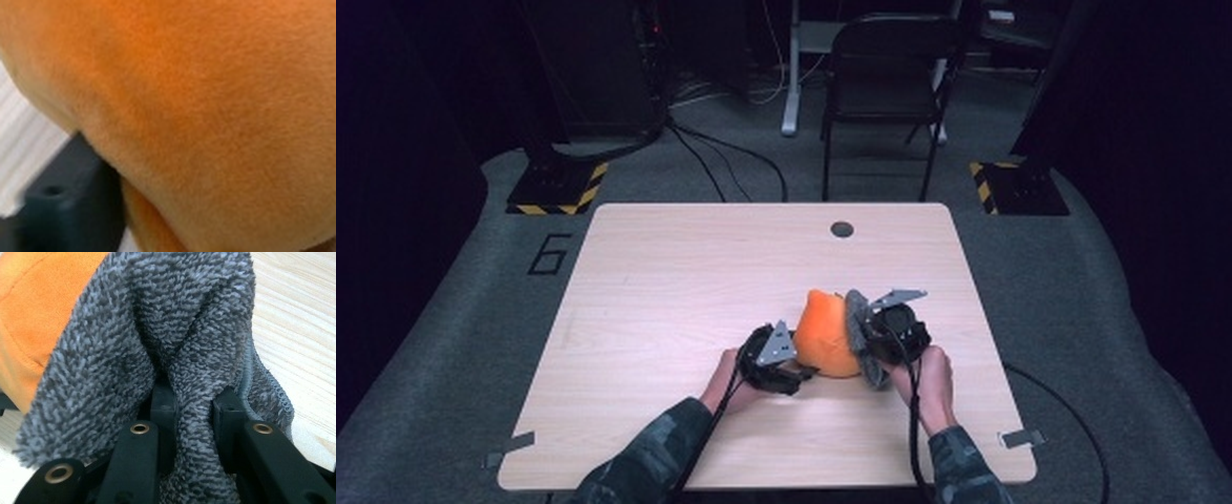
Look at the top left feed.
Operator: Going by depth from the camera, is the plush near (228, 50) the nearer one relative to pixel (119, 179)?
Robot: yes
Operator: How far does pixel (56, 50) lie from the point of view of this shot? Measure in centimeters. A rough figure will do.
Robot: 8 cm
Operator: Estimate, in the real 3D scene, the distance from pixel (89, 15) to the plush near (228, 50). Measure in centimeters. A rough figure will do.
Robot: 2 cm
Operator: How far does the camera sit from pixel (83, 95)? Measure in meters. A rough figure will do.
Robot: 0.07 m
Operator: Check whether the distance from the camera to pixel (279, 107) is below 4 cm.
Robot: no
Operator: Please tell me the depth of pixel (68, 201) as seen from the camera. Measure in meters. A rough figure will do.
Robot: 0.07 m
